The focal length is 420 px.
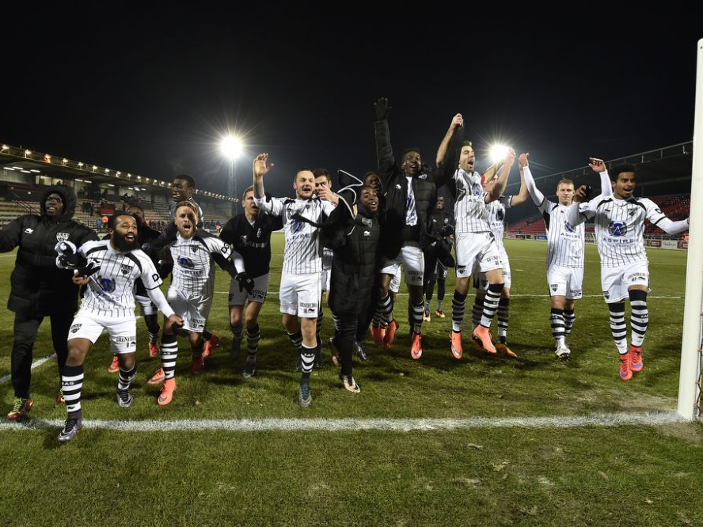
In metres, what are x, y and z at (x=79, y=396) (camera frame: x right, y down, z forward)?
(-2.08, 1.02, 3.26)

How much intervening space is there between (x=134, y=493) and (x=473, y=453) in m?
2.21

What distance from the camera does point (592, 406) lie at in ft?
12.7

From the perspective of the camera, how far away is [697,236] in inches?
137

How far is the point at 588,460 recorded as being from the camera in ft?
9.54

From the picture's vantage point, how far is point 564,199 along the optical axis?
20.2ft

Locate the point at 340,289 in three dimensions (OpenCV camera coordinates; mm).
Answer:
(-106, 259, 4267)

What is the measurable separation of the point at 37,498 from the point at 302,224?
288 cm

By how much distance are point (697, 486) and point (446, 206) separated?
4.84 metres

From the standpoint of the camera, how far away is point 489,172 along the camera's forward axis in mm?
6071

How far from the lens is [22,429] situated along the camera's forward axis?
334 cm

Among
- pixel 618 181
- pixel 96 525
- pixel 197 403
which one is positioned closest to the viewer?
pixel 96 525

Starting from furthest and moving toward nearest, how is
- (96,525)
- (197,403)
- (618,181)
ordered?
(618,181) → (197,403) → (96,525)

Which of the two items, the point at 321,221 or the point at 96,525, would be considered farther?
the point at 321,221

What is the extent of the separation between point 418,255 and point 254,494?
131 inches

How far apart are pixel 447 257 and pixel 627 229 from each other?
2120 mm

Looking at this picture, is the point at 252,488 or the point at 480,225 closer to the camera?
the point at 252,488

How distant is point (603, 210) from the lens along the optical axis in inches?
194

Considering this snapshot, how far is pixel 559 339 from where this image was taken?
554cm

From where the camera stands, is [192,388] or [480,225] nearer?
[192,388]

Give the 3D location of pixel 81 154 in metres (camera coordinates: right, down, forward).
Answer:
(-36.55, -14.74, 57.49)

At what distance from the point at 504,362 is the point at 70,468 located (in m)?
4.51

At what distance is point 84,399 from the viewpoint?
3977 millimetres
